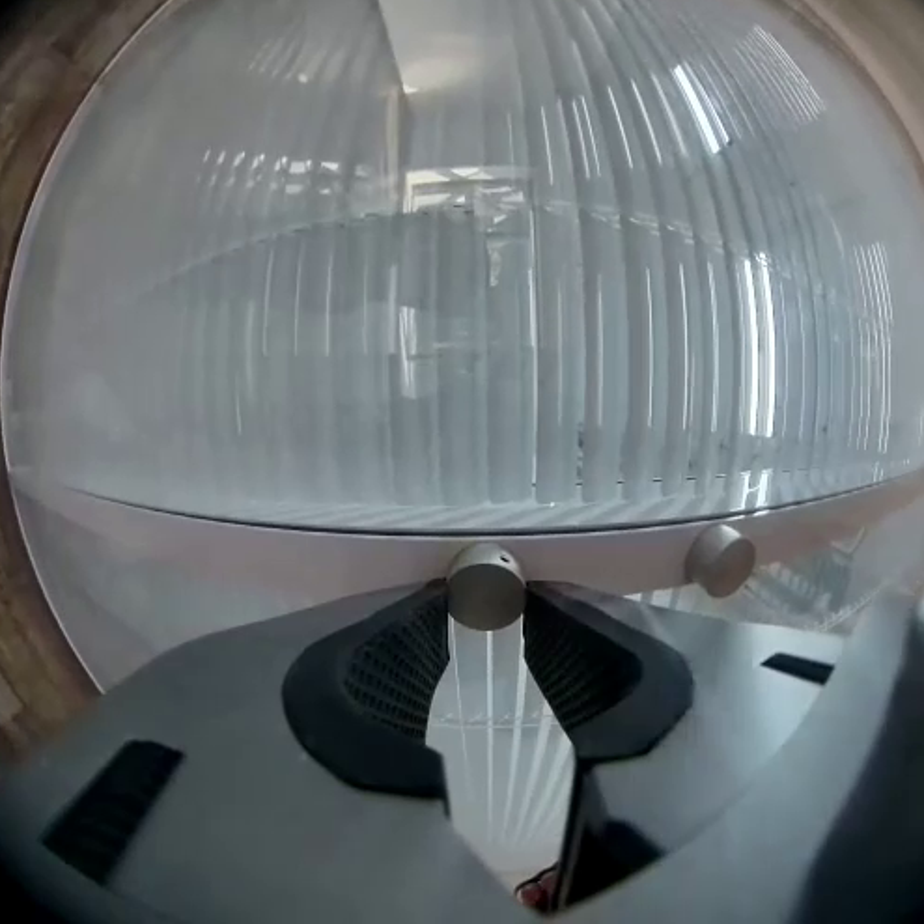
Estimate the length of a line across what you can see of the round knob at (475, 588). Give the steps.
Physical span ≈ 3.1 cm
Opposite edges: (448, 588), (525, 588)
Span in pixels = 525 - 448 = 77 px
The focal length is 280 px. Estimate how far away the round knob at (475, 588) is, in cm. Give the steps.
Distance = focal length × physical span / span in pixels = 280 × 3.1 / 77 = 11.3 cm
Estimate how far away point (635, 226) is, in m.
0.121
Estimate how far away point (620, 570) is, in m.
0.118
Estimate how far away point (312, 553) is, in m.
0.118
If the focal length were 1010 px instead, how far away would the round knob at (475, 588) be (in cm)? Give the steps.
Distance = focal length × physical span / span in pixels = 1010 × 3.1 / 77 = 40.7 cm
